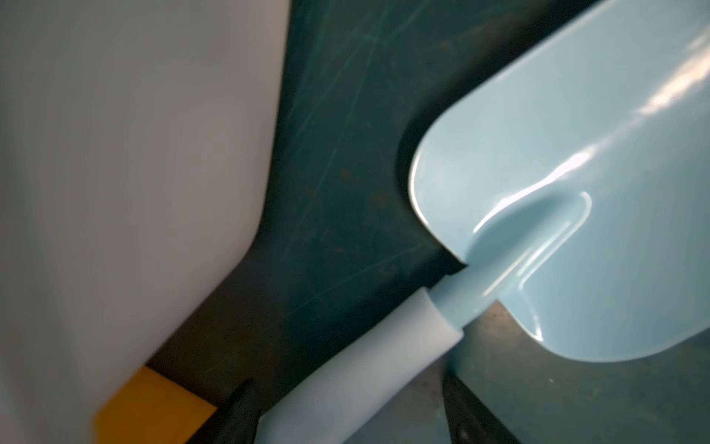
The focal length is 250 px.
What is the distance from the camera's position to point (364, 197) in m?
0.073

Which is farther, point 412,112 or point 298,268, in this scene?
point 298,268

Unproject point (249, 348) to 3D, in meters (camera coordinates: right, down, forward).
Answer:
(-0.047, 0.049, 0.114)

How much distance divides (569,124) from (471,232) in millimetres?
31

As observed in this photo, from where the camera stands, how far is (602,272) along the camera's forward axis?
0.217ft

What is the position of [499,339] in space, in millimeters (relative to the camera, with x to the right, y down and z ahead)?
(50, 33, 84)

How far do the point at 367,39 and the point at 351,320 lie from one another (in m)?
0.083

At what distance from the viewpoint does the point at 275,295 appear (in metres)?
0.100

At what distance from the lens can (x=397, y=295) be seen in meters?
0.087

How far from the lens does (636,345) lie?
0.234 feet

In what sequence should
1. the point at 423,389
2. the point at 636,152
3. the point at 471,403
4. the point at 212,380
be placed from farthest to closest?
the point at 212,380, the point at 423,389, the point at 471,403, the point at 636,152

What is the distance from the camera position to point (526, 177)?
0.061 metres

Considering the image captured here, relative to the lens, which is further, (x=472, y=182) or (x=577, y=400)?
(x=577, y=400)

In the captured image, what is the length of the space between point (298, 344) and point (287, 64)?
0.314ft

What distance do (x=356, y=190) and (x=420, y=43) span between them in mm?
35

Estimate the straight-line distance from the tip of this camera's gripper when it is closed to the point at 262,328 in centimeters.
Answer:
4.3

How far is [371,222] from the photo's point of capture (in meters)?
0.076

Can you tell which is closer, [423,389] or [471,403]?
[471,403]

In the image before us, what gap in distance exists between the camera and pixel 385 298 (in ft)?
0.290

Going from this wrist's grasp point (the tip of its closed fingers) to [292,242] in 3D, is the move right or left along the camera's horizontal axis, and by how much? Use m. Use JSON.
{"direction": "left", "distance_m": 0.021}

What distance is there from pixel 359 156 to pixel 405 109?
0.016 m

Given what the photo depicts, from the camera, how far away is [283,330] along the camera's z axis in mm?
106

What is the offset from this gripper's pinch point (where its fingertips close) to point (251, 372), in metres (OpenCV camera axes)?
(-0.049, 0.012, 0.025)

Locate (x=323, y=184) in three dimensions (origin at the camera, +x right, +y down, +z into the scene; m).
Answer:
(-0.008, -0.014, 0.075)

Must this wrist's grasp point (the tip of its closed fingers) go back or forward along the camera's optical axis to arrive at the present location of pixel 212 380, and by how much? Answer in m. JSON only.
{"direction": "forward", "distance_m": 0.033}

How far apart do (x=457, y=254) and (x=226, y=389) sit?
0.431 feet

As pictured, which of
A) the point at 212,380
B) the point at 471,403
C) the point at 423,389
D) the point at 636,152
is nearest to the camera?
the point at 636,152
